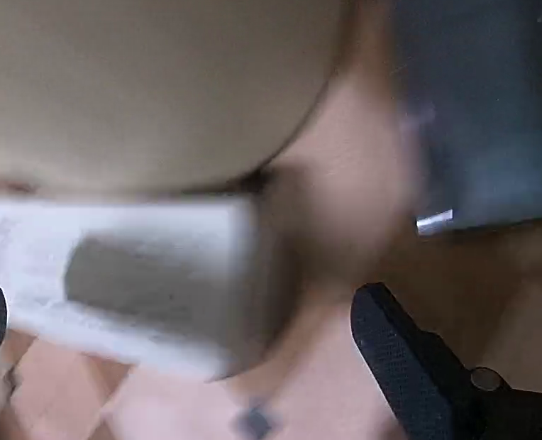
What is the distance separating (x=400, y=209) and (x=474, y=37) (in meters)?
0.060

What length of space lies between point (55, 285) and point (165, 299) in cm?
4.5

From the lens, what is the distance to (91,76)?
0.080m

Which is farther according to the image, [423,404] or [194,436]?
[194,436]

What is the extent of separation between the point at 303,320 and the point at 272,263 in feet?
0.065

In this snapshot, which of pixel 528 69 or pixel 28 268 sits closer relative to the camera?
pixel 528 69

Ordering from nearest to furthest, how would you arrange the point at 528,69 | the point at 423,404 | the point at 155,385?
the point at 423,404 < the point at 528,69 < the point at 155,385

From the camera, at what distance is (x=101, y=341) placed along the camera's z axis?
0.127 metres

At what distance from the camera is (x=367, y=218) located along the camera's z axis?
0.445 ft

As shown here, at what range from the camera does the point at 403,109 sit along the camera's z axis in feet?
0.420

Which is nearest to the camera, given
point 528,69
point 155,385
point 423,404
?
point 423,404

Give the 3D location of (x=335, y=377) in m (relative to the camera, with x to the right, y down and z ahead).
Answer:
(0.020, 0.046, 0.122)

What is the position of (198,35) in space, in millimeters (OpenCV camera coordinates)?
(-15, -40, 89)

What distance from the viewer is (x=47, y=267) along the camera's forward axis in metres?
0.141

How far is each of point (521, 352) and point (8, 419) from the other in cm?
20.6

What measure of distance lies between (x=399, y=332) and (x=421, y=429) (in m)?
0.022

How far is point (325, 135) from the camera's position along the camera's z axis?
0.472 ft

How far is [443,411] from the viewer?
0.069 m

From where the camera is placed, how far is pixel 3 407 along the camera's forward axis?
163 mm

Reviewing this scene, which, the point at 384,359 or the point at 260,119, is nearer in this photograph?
the point at 384,359

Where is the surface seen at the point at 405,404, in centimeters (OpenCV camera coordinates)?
(2.9, 3.8, 8.2)

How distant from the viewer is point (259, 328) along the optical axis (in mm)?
130

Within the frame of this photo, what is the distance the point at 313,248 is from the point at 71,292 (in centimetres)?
8.1
